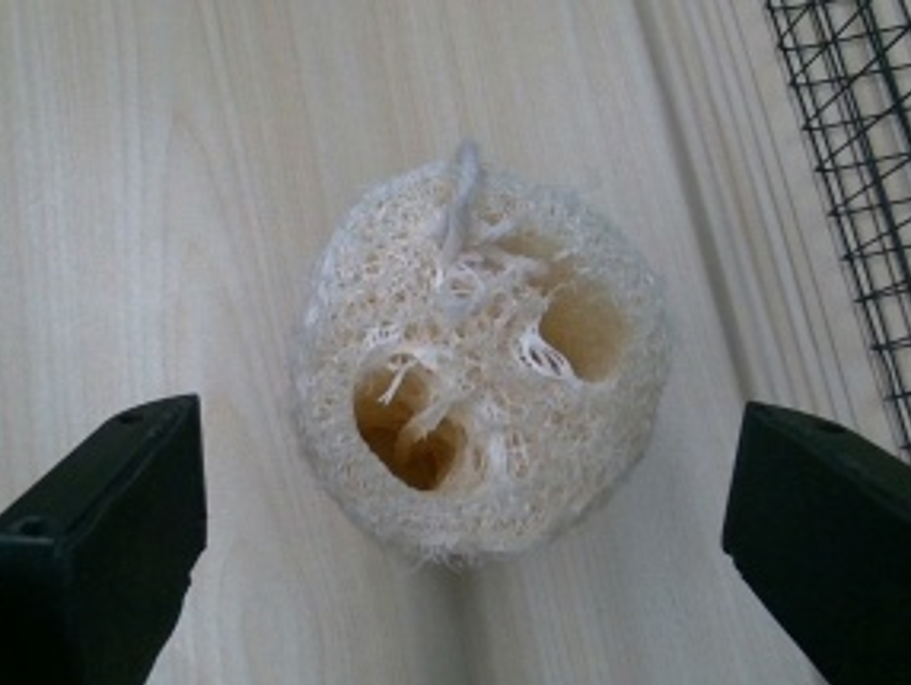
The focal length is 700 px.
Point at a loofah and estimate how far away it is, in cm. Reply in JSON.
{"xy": [479, 383], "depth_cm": 10.7}
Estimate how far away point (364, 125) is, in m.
0.198
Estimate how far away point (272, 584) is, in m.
0.176
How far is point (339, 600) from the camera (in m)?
0.175
